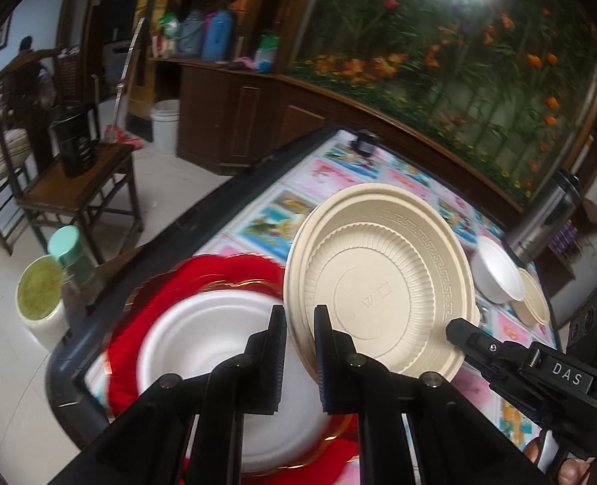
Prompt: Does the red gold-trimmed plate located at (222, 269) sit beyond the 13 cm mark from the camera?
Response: Yes.

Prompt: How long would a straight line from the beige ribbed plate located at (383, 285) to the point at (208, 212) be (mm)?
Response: 230

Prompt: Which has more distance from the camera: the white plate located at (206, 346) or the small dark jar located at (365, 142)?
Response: small dark jar

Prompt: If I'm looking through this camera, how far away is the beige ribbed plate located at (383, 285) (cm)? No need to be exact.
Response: 18

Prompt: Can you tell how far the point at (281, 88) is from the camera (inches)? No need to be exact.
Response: 49

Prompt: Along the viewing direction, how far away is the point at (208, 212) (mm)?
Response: 304

